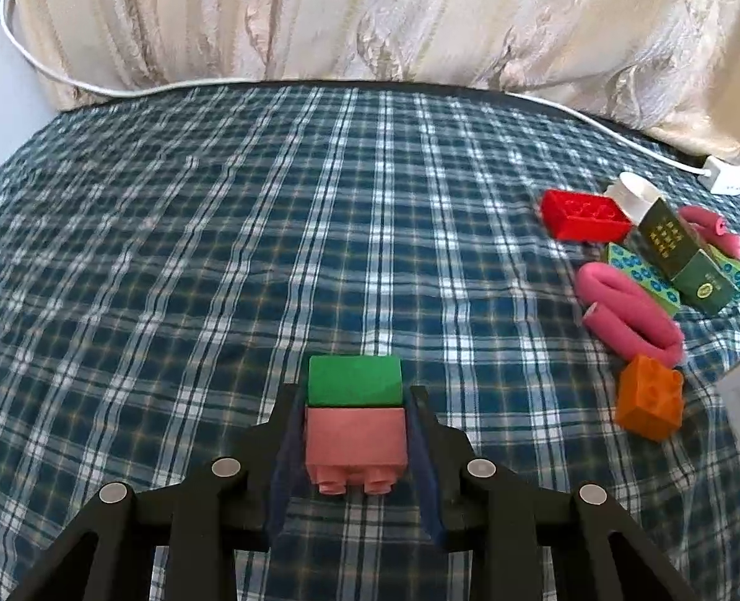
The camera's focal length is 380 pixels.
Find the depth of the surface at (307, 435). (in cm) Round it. Close to 10 centimetres.
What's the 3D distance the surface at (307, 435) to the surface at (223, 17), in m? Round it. The distance is about 0.47 metres.
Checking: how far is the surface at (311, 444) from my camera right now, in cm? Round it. Around 10 centimetres.
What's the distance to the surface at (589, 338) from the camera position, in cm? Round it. About 18 centimetres from the camera.
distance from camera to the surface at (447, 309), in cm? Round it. 19 centimetres from the camera.
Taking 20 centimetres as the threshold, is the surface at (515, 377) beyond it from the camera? nope
